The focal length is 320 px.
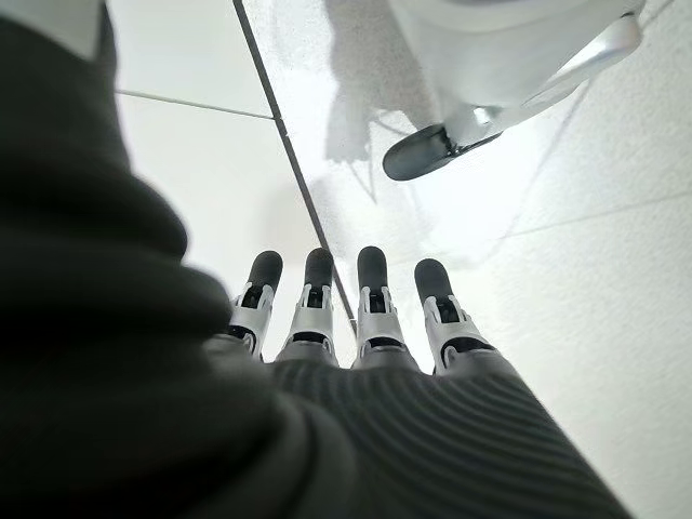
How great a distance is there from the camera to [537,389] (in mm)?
564

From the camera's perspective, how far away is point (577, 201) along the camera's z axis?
1.542 feet

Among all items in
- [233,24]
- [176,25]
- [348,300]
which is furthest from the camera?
[348,300]

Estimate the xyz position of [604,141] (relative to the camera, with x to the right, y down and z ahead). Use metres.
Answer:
(0.395, -0.167, 0.440)

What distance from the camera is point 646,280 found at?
0.471 metres

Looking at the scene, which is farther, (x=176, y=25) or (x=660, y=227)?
(x=660, y=227)

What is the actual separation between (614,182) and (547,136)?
0.370 feet

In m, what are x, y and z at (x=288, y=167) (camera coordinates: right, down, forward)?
(-0.045, -0.143, 0.481)

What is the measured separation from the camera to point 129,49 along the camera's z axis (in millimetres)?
262

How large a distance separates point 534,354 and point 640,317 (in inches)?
6.20

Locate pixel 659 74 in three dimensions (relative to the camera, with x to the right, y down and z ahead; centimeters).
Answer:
(44.1, -24.4, 39.9)

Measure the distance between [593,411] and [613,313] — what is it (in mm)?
184

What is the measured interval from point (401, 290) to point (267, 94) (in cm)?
39.9

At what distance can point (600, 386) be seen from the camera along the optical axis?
0.531 meters

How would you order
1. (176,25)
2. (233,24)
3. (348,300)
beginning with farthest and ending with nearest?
(348,300) > (233,24) > (176,25)

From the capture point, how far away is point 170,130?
287mm

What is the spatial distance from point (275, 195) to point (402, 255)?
10.05 inches

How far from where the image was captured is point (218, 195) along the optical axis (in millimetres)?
334

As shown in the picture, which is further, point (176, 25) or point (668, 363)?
point (668, 363)

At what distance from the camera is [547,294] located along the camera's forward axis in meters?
0.517

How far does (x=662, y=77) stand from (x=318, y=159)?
475mm

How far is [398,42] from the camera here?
0.476m
